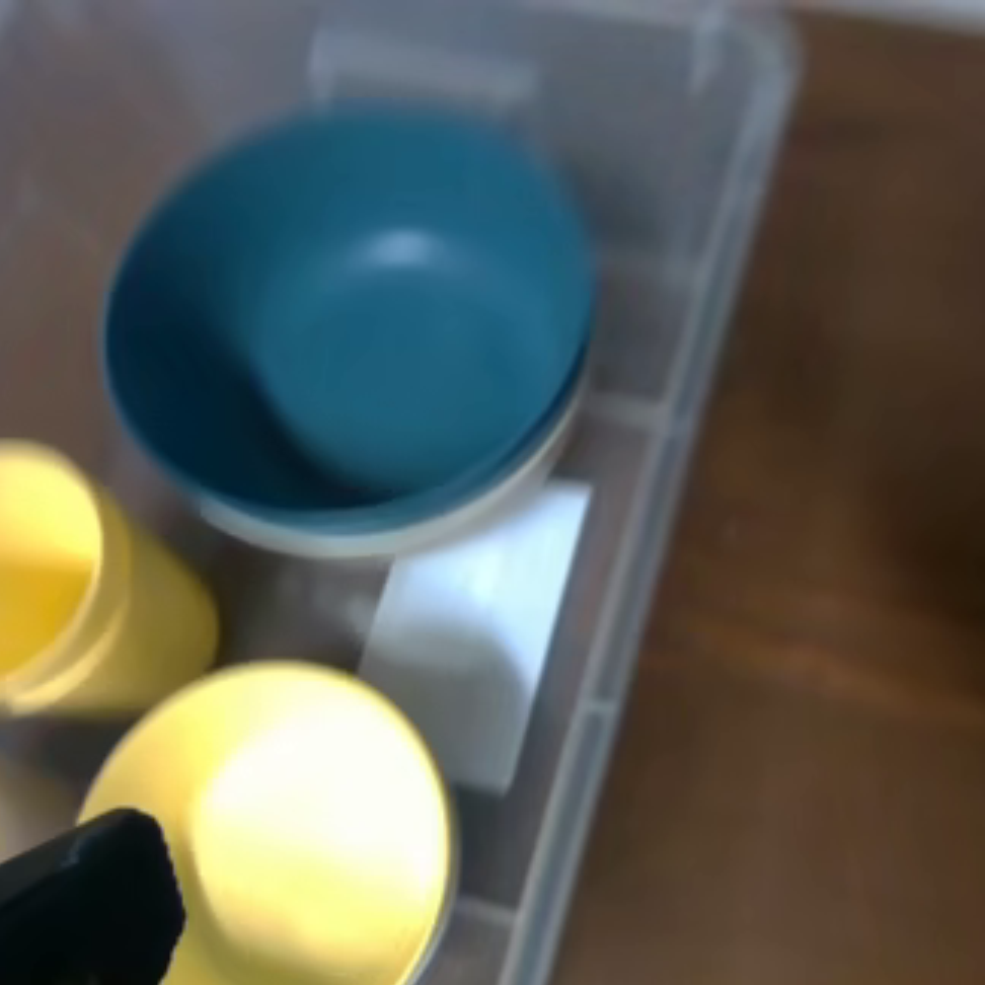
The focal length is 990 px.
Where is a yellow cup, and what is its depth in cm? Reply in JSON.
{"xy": [34, 609], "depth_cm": 32.7}
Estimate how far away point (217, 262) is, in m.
0.374
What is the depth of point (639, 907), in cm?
35.9
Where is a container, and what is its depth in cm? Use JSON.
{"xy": [86, 92], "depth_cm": 35.5}
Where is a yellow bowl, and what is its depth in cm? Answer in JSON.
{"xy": [278, 764], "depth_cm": 34.6}
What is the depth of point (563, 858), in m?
0.243
